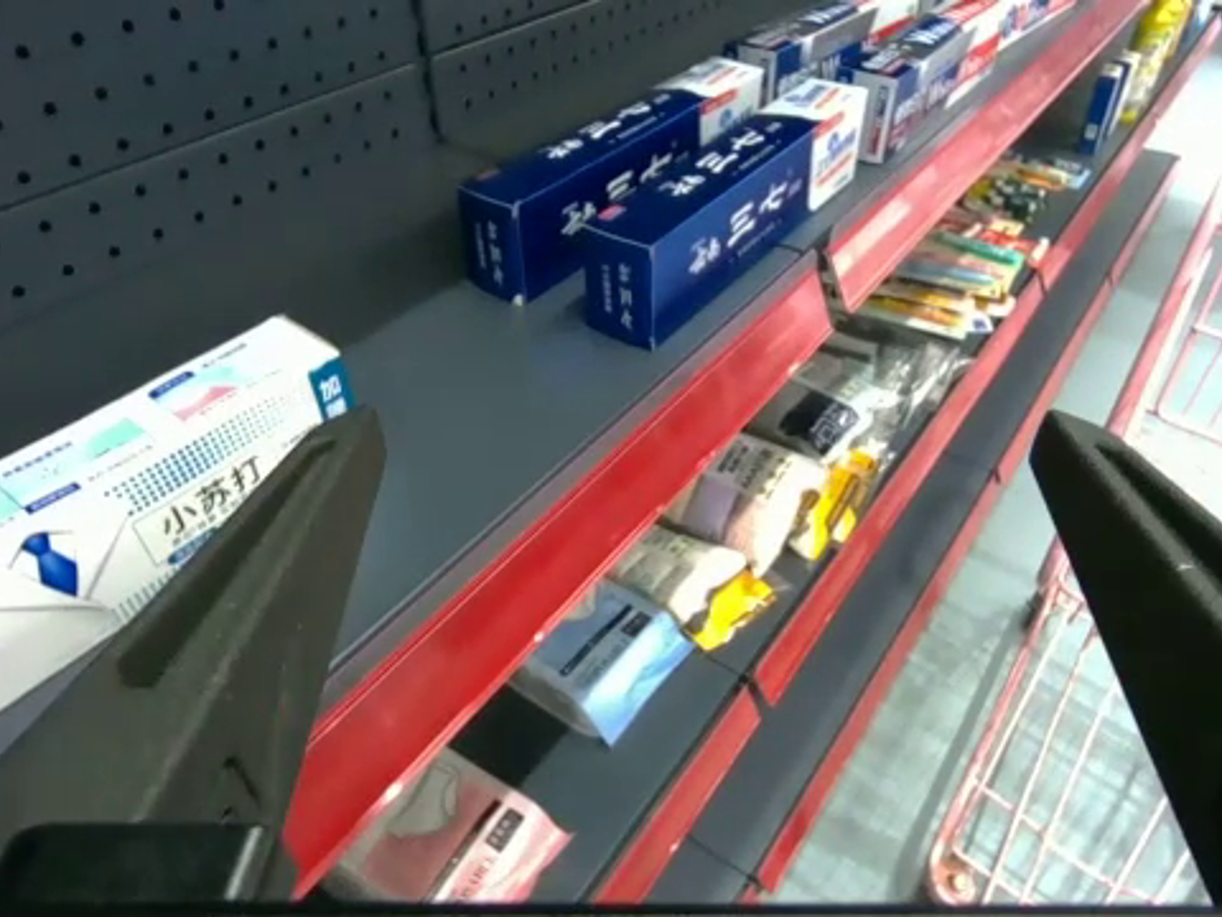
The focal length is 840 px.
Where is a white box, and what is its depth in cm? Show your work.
Pixel: (831, 103)
Edges: (805, 81), (852, 177)
Span in pixels = sqrt((852 - 805)**2 + (177 - 81)**2) = 107 px
Physical span ~ 6.3 cm
Depth = focal length * physical span / span in pixels = 840 * 6.3 / 107 = 49.5 cm
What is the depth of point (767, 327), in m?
0.424
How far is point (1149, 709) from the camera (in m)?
0.104
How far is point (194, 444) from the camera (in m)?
0.276
